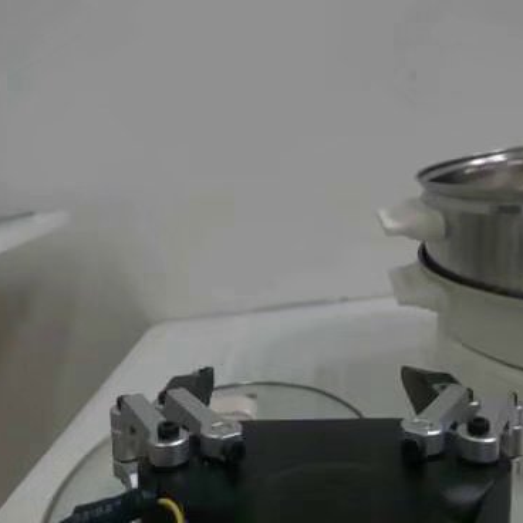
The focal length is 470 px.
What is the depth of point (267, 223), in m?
0.72
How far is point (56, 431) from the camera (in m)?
0.86
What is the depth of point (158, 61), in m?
0.66
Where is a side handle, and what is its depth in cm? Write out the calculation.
Position in the image: (410, 220)
Endpoints: (381, 223), (442, 216)
Apparent size = √((442 - 381)² + (223 - 216)²) = 61 px
Real size ≈ 4.6 cm
Distance from the camera = focal length × real size / apparent size = 470 × 4.6 / 61 = 35.4 cm
